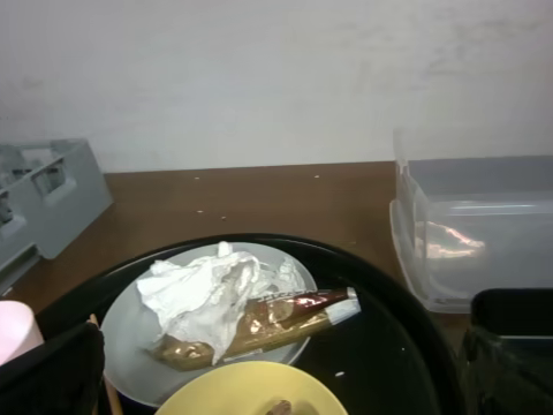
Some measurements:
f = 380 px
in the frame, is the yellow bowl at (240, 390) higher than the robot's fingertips No.
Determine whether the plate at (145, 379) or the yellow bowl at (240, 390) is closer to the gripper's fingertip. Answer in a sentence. In the comparison of the plate at (145, 379) and the yellow bowl at (240, 390), the gripper's nearest is the yellow bowl.
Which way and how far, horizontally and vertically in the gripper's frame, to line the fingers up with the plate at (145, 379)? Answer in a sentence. The sideways and vertical offset from the gripper's axis to the plate at (145, 379) is 10.2 cm to the left and 16.7 cm down.
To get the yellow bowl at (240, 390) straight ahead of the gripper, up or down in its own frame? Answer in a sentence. For pointing at the yellow bowl at (240, 390), the required vertical shift in the gripper's frame is down.
